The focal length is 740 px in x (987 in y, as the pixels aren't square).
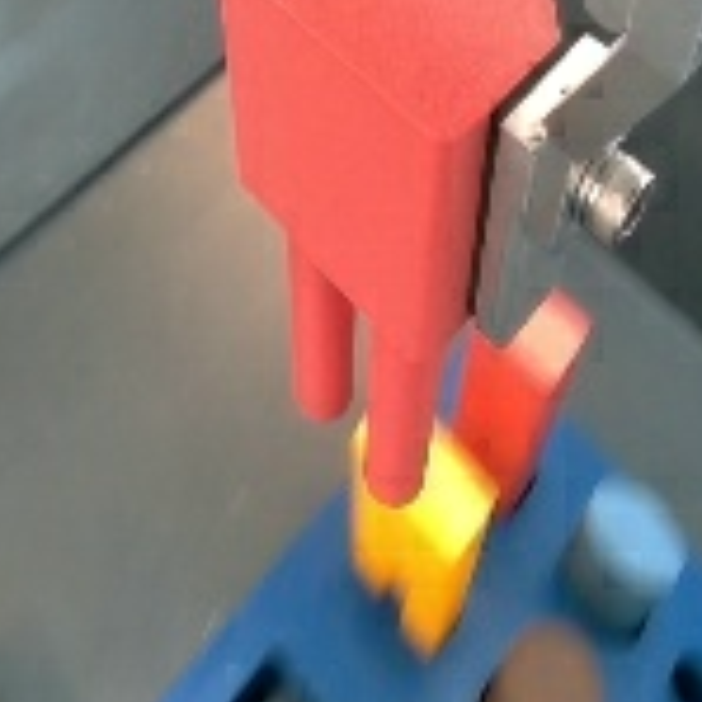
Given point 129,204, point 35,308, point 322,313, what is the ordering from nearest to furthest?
1. point 322,313
2. point 35,308
3. point 129,204

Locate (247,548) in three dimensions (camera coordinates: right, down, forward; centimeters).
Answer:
(-5.8, 8.4, 42.0)

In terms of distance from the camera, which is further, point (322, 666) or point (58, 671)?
point (58, 671)

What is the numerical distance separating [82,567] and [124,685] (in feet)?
0.19

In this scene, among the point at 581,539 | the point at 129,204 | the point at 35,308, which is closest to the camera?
the point at 581,539

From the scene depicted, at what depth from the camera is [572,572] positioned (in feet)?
1.14

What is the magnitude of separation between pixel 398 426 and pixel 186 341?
1.105ft

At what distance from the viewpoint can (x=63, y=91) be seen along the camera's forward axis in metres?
0.51

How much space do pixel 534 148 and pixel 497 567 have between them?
0.936 ft

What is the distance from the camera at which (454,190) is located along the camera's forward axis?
0.11 meters

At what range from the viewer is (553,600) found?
0.36 meters

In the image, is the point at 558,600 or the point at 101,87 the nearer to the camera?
the point at 558,600

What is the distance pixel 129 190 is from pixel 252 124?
41.8 centimetres

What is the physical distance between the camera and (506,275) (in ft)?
0.39

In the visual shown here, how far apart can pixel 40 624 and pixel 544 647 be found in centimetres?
26.9

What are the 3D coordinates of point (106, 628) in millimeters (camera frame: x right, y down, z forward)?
(-132, 113, 402)

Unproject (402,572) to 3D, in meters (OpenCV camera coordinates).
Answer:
(0.022, 0.069, 0.309)

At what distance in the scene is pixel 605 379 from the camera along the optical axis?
46.6 centimetres

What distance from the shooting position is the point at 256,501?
432mm

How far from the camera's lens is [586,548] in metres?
0.33

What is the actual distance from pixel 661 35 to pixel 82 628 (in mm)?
389

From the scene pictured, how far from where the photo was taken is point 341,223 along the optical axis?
0.13 meters

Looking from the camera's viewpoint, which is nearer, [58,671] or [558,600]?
[558,600]
